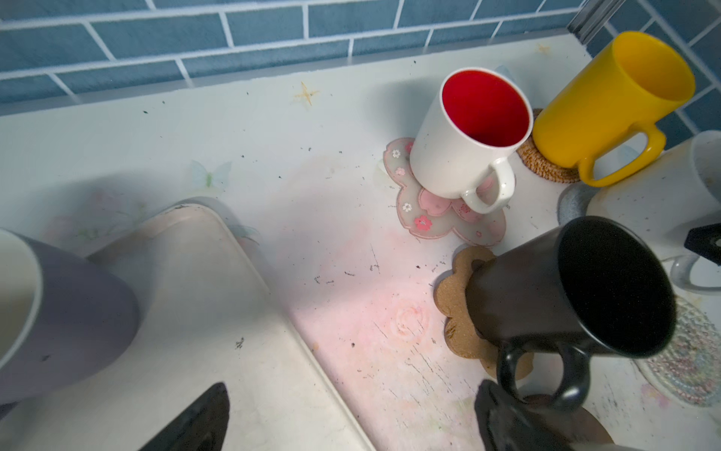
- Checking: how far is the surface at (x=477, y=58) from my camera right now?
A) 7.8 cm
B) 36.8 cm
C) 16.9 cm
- B) 36.8 cm
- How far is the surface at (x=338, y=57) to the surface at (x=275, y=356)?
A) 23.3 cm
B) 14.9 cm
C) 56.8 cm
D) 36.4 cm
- D) 36.4 cm
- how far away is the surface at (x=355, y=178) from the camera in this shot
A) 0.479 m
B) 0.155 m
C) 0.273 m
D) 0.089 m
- C) 0.273 m
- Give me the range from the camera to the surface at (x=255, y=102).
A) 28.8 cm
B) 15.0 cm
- A) 28.8 cm
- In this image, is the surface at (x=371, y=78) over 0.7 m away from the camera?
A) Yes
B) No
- B) No
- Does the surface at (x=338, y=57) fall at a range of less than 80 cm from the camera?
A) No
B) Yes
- B) Yes
